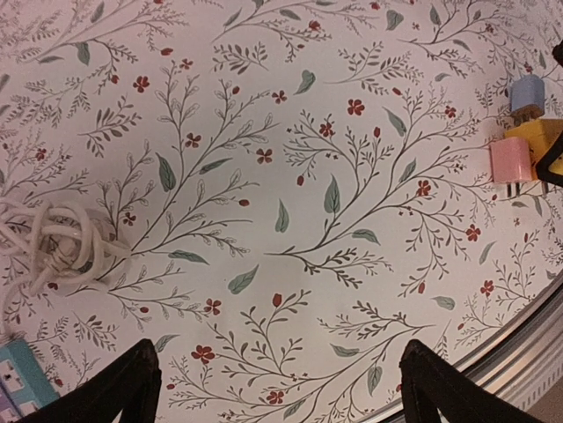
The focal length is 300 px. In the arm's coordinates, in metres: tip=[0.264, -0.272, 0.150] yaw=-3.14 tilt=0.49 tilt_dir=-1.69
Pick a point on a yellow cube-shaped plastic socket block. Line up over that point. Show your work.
Yellow cube-shaped plastic socket block: pixel (537, 136)
Spot straight below the gripper: (268, 281)
Error right in the picture ≈ 0.258 m
Error up in the picture ≈ 0.129 m
Picture right, in the arm's axes = (cos(yaw), sin(yaw)) = (cos(-3.14), sin(-3.14)) = (-1.000, -0.002)
Picture up, in the arm's axes = (-sin(yaw), cos(yaw)) = (0.002, -1.000)
Move = error right · picture right + error up · picture up = 0.258 · (-1.000, -0.002) + 0.129 · (0.002, -1.000) = (-0.258, -0.130) m
Target = tip + move = (0.264, -0.272) + (-0.258, -0.130) = (0.006, -0.402) m
Length of the move = √((-0.258)² + (-0.130)²) = 0.289 m
Lined up before moving (within 0.02 m)? 0.289 ≥ 0.02, so no
